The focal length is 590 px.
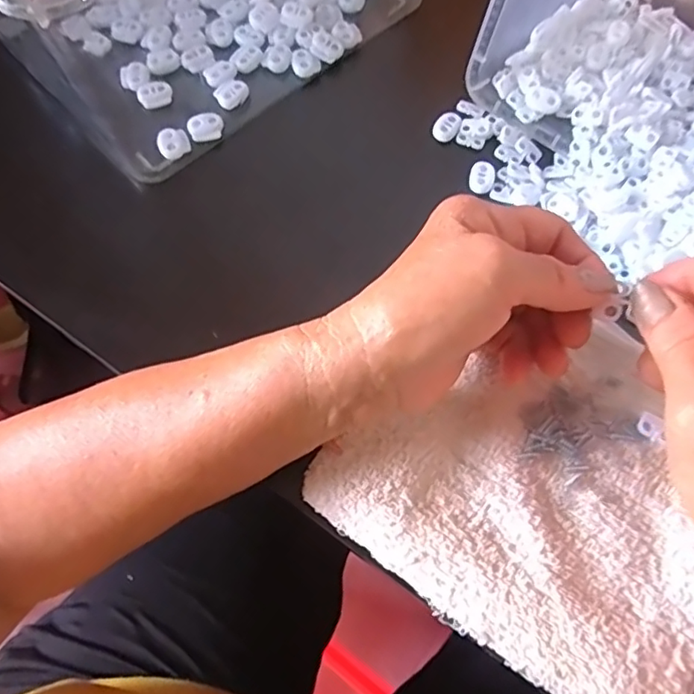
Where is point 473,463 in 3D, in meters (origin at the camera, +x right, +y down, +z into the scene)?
(0.063, 0.057, 0.292)

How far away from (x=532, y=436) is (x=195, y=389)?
6.48 inches

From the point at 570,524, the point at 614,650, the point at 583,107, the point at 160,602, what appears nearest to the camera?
the point at 614,650

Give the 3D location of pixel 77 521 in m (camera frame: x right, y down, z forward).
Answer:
(-0.118, 0.077, 0.260)

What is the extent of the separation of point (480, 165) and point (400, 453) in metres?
0.20

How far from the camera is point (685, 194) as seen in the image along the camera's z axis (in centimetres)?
34.7

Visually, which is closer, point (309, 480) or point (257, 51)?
point (309, 480)

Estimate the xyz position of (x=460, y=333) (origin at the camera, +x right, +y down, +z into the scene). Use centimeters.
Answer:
(4.4, -0.5, 23.1)

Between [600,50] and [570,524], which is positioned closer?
[570,524]

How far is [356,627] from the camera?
98.4cm

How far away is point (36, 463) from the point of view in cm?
26.1

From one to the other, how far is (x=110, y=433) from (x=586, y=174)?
31.0cm

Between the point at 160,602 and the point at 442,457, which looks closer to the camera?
the point at 442,457

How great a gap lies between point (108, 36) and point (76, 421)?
11.41 inches

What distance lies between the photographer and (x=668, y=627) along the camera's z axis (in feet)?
0.86

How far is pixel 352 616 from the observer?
1006 millimetres

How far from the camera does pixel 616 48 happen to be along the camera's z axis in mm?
396

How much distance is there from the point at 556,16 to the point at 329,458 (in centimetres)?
33.7

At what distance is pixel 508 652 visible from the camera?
261mm

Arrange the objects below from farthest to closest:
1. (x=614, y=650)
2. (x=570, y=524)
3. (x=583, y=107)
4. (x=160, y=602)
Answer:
(x=160, y=602), (x=583, y=107), (x=570, y=524), (x=614, y=650)

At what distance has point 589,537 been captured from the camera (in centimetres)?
27.9

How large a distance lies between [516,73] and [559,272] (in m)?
0.21

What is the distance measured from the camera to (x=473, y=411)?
0.982 feet
